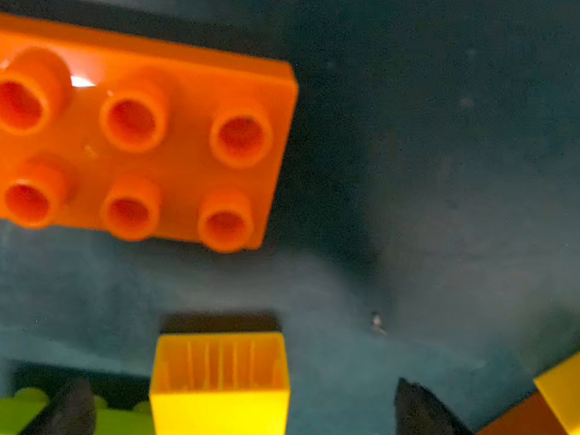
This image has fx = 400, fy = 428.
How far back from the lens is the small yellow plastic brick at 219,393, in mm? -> 89
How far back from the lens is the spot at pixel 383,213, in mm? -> 87
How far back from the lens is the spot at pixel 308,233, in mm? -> 87
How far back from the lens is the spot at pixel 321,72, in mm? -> 68
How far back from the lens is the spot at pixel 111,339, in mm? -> 98
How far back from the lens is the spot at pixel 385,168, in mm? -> 81
